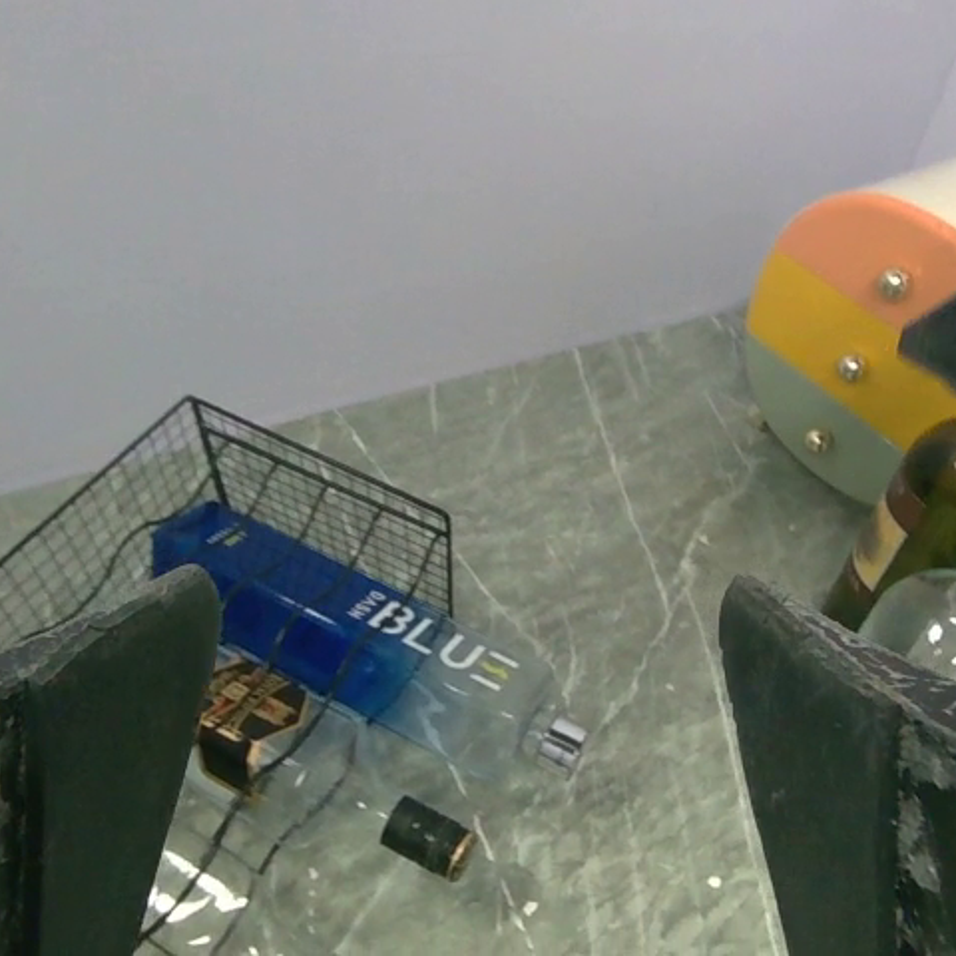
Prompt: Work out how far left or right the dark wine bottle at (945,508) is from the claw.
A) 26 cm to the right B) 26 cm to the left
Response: A) 26 cm to the right

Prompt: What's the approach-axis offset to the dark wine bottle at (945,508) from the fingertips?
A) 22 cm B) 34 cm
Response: A) 22 cm

